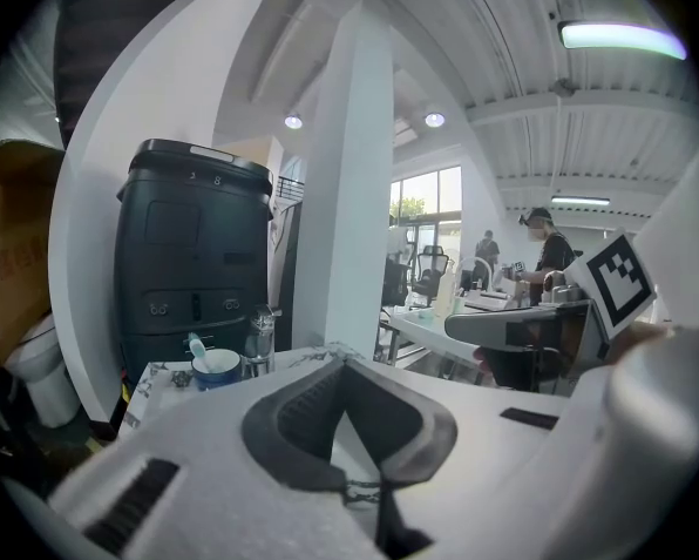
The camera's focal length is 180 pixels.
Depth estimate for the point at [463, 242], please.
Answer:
4.19 meters
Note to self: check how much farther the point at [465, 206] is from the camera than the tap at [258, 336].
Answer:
3.77 meters
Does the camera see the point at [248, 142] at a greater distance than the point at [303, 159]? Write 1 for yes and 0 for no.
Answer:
0
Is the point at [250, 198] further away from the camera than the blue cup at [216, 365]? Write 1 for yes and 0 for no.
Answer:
1
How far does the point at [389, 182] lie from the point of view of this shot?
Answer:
0.52 meters
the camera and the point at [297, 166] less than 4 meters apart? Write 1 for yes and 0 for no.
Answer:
0
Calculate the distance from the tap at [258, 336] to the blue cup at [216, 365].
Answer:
0.08 meters
